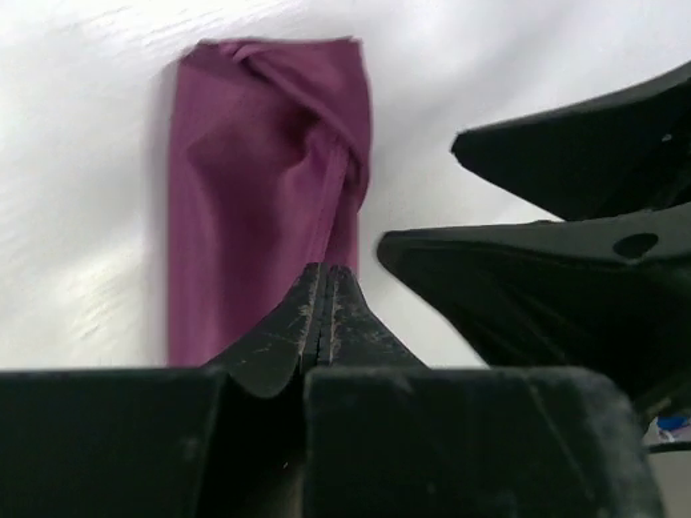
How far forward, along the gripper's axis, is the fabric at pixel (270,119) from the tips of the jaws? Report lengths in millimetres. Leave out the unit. 82
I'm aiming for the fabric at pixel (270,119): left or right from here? left
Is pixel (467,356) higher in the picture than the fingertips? no
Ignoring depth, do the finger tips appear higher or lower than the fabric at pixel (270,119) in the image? lower
